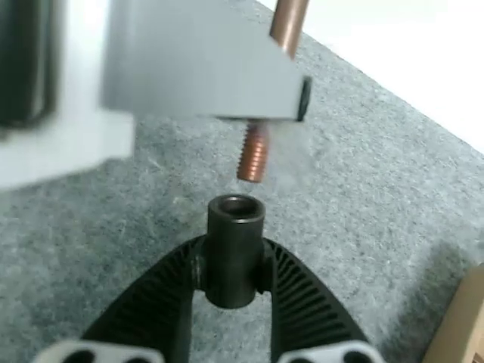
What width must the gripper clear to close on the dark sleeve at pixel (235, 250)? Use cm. 2.1
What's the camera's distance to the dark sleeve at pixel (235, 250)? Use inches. 4.2
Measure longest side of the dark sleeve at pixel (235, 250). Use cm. 3.8
